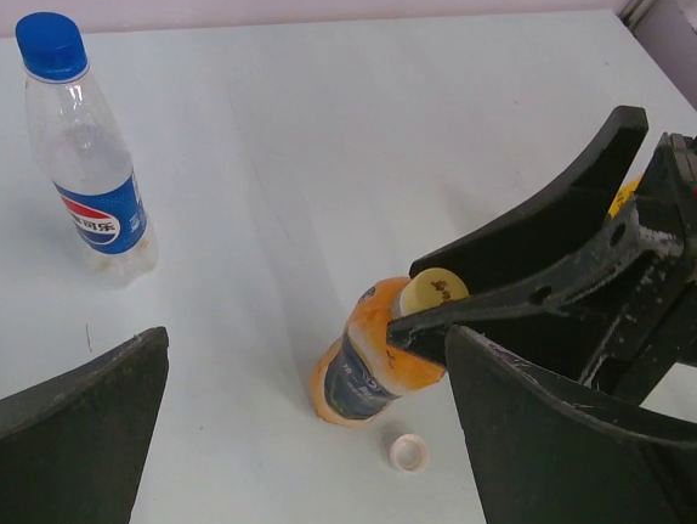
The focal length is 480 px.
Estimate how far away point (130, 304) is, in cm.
42.2
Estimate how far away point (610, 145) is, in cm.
18.2
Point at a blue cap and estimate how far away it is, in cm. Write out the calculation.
Location: (50, 44)
Edges: (41, 12), (60, 80)
Size in pixels = √((60 - 41)² + (80 - 12)²) = 71 px
Real size ≈ 3.4 cm
Distance from the camera = focal length · real size / size in pixels = 480 · 3.4 / 71 = 23.0 cm
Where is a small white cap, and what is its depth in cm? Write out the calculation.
Location: (409, 455)
Edges: (389, 453), (428, 453)
Size in pixels = 428 - 389 = 39 px
Real size ≈ 3.4 cm
Distance from the camera = focal length · real size / size in pixels = 480 · 3.4 / 39 = 41.8 cm
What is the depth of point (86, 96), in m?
0.266
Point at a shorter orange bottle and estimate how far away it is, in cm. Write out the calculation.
Location: (363, 372)
Edges: (347, 320), (438, 378)
Size in pixels = √((438 - 347)² + (378 - 320)²) = 108 px
Real size ≈ 6.0 cm
Distance from the camera = focal length · real size / size in pixels = 480 · 6.0 / 108 = 26.7 cm
